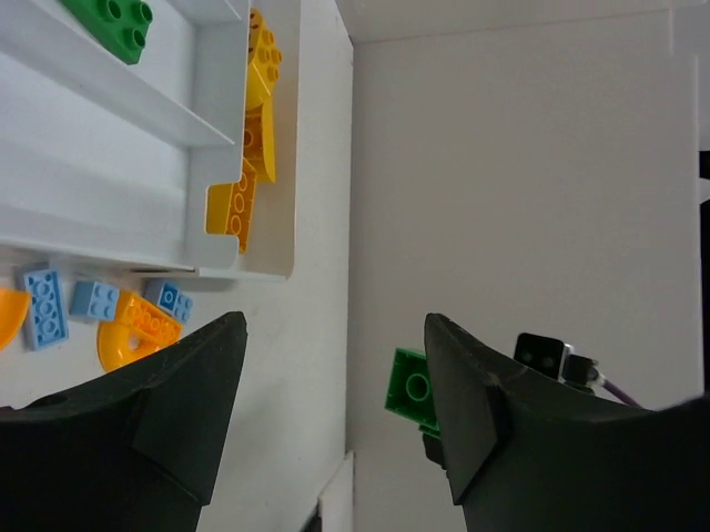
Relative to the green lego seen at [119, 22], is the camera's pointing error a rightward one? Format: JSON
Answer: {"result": "yes"}
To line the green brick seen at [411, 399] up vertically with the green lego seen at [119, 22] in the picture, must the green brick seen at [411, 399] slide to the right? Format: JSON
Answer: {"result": "no"}
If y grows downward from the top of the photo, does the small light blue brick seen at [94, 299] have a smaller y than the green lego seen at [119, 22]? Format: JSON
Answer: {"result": "no"}
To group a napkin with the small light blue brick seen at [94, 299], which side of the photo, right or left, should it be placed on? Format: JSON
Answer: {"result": "left"}
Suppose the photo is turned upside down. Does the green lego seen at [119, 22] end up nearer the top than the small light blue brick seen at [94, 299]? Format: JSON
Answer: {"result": "no"}
